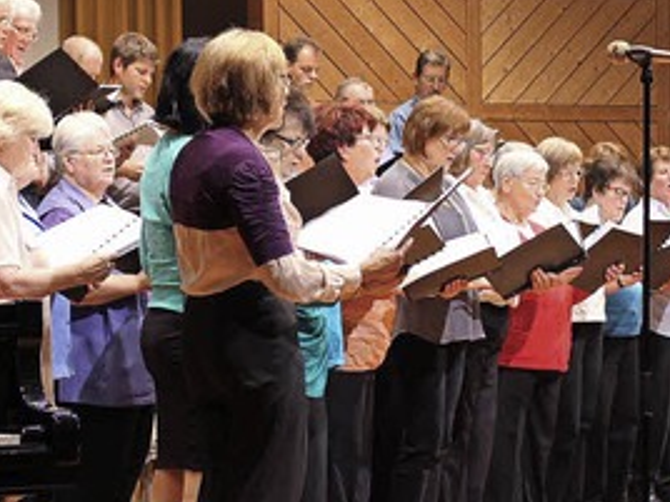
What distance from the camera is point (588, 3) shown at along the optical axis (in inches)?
452

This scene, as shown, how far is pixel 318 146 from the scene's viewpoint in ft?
19.4

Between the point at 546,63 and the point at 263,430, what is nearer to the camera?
the point at 263,430

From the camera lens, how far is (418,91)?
8.82 m

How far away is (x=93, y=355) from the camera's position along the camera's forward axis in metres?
4.95

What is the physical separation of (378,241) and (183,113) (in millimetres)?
651

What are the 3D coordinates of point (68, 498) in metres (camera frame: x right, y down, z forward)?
(-0.63, 0.59, 4.88)

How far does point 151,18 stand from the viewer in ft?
34.3

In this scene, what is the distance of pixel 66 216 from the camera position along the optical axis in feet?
17.2

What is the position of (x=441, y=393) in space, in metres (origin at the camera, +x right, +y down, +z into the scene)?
(0.30, 0.41, 5.88)

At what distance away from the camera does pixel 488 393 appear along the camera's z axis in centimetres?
621

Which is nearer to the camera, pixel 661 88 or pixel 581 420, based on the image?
pixel 581 420

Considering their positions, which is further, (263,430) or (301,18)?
(301,18)

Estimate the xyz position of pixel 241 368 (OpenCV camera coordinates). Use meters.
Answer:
(-0.18, 0.23, 4.04)

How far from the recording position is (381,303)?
18.4 feet

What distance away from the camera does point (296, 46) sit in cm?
763

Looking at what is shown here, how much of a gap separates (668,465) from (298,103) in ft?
9.88

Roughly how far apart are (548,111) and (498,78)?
352 mm

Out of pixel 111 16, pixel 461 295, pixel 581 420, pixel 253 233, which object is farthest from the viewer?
pixel 111 16

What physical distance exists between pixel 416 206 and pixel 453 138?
3.38 feet

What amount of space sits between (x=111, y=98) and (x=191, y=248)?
2254mm

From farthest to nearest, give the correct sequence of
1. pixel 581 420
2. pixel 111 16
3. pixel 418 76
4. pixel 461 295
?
pixel 111 16 → pixel 418 76 → pixel 581 420 → pixel 461 295

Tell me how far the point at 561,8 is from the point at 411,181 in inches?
221
